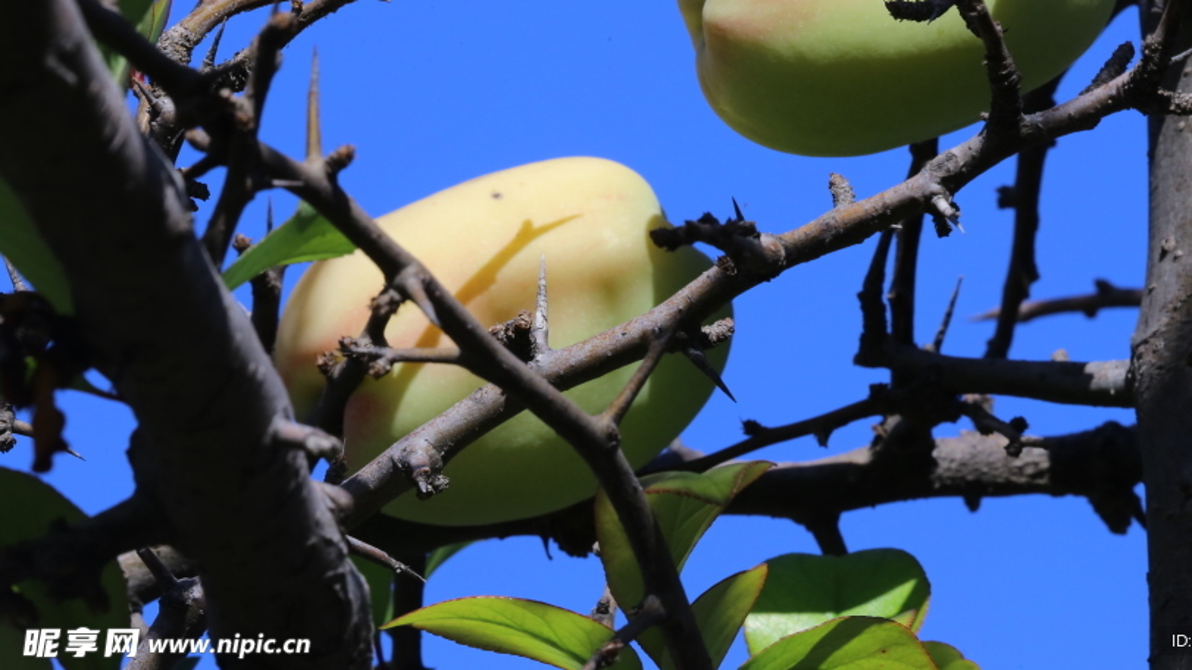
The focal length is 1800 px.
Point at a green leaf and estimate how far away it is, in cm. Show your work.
Location: (837, 592)
Edges: (753, 609), (926, 579)
Span in the image = √((926 − 753)² + (609 − 579)²) = 176 px
True span ≈ 3.9 cm
Distance from the camera = focal length × true span / span in the image = 1800 × 3.9 / 176 = 39.9 cm
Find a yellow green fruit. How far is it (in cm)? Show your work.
Location: (496, 291)
Edges: (300, 415), (691, 249)
Span in the image = √((691 − 300)² + (415 − 249)²) = 425 px
True span ≈ 9.4 cm
Distance from the camera = focal length × true span / span in the image = 1800 × 9.4 / 425 = 39.8 cm
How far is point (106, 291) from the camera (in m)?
0.25
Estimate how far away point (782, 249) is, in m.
0.34
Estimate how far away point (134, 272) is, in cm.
24.4
